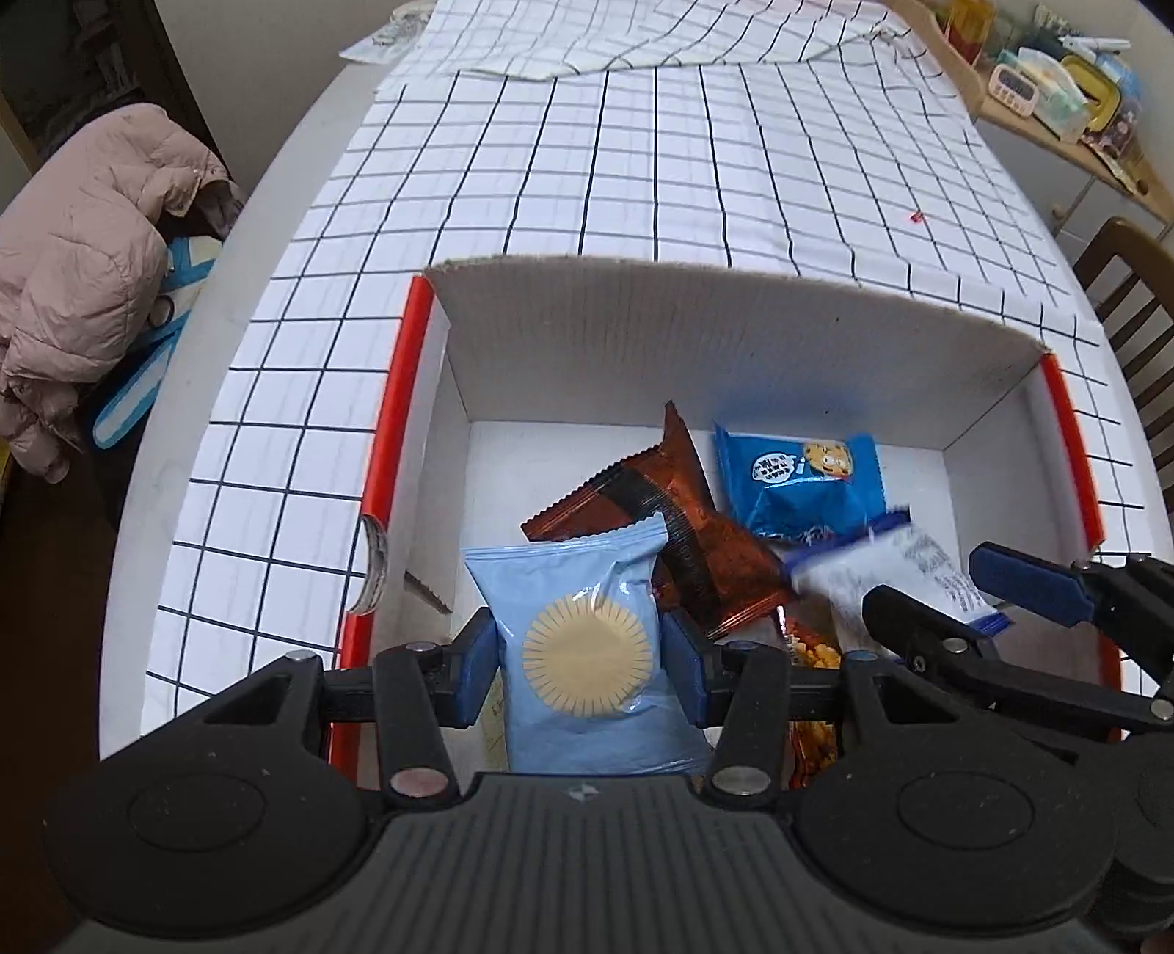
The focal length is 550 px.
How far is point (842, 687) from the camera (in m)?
0.085
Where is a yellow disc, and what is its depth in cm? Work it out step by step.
Pixel: (585, 657)
Edges: (539, 696), (632, 612)
Span in the image = √((632 - 539)² + (696 - 612)²) = 125 px
Physical span ≈ 3.4 cm
Depth = focal length · physical span / span in the image = 550 · 3.4 / 125 = 15.0 cm
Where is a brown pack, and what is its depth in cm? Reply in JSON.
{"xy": [715, 571], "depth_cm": 19.9}
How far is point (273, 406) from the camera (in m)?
0.280
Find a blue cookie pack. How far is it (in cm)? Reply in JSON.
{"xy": [797, 492], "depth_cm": 22.1}
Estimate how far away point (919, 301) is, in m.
0.178
